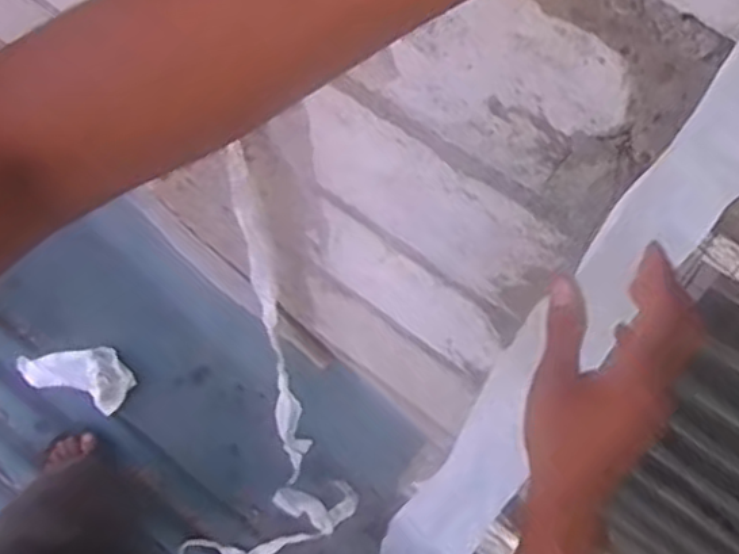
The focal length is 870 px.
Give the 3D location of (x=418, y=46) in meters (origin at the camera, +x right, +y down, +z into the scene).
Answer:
(0.039, -0.180, 0.682)

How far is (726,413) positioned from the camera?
1.04 metres

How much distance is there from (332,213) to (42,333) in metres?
0.68

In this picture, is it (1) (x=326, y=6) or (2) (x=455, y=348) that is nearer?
(1) (x=326, y=6)

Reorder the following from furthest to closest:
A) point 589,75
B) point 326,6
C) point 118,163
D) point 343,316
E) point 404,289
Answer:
point 343,316 > point 404,289 > point 589,75 > point 118,163 > point 326,6

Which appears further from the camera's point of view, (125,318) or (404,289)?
(125,318)

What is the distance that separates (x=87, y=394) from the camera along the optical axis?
1.41m

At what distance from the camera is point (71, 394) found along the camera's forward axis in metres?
1.41

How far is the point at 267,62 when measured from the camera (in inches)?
12.30

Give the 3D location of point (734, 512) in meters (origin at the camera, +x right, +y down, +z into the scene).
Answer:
(0.471, 0.304, 1.110)

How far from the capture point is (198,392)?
4.827ft

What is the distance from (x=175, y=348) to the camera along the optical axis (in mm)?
1466

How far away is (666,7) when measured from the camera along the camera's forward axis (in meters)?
0.50

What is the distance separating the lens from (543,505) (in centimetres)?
46.6

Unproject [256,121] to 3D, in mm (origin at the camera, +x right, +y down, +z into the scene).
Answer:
(-44, -61, 343)

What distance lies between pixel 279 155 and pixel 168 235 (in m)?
0.46

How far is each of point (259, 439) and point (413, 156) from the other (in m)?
0.79

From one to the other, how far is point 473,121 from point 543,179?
0.243 feet

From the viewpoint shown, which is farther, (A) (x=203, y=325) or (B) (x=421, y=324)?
(A) (x=203, y=325)

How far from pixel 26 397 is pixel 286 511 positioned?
1.497 ft

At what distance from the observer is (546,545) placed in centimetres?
46.2

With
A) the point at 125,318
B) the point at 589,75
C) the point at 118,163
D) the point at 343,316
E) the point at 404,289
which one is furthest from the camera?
the point at 125,318

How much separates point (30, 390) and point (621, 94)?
1.14 m
